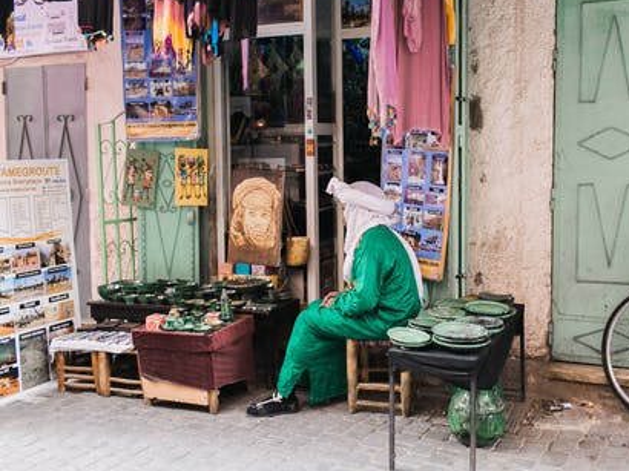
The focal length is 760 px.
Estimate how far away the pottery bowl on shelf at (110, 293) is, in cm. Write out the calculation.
Endpoints: (97, 289), (121, 289)
Real span ≈ 21.5 cm
Span in pixels = 121 - 97 = 24 px
Depth = focal length · real span / span in pixels = 760 · 21.5 / 24 = 680.8 cm
